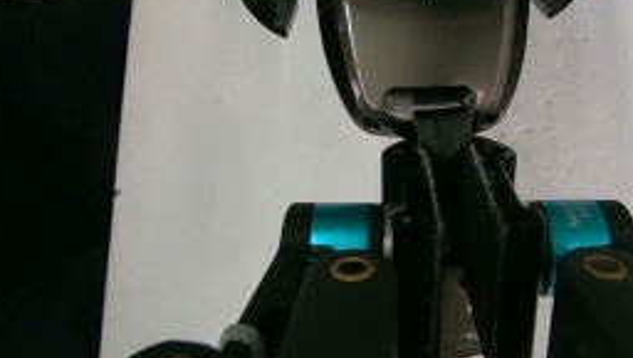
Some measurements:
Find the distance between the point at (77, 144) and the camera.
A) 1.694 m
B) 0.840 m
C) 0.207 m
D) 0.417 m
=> D)
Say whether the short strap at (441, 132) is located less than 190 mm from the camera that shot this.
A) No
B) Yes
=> B)
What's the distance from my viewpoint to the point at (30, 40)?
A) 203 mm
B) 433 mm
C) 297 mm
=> B)
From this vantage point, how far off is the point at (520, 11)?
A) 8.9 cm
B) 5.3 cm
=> A)
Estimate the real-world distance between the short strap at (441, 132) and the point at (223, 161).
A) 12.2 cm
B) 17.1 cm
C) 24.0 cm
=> B)
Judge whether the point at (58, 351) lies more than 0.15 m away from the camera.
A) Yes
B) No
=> A)
